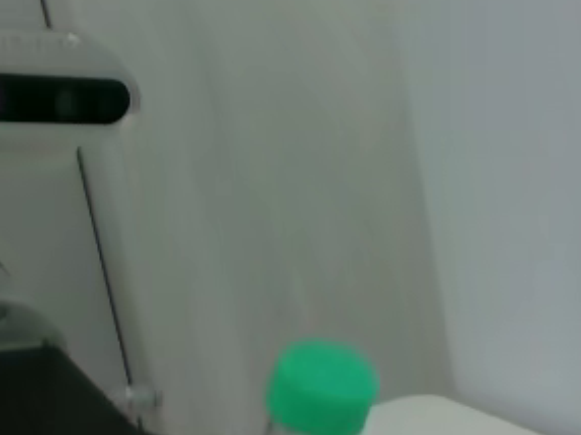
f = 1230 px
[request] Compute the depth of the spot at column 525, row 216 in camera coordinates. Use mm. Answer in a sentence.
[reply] The spot at column 525, row 216 sits 789 mm from the camera.
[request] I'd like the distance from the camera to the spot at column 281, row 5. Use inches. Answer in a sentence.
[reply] The spot at column 281, row 5 appears at a camera distance of 43 in.
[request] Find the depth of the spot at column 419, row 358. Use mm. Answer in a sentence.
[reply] Relative to the camera, the spot at column 419, row 358 sits at a depth of 1010 mm.
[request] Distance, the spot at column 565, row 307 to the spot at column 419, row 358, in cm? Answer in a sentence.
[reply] In the real scene, the spot at column 565, row 307 and the spot at column 419, row 358 are separated by 25 cm, point to point.
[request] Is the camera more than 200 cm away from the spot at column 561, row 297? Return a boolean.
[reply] False
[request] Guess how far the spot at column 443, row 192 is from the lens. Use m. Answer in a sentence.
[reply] From where the picture was taken, the spot at column 443, row 192 is about 0.87 m away.
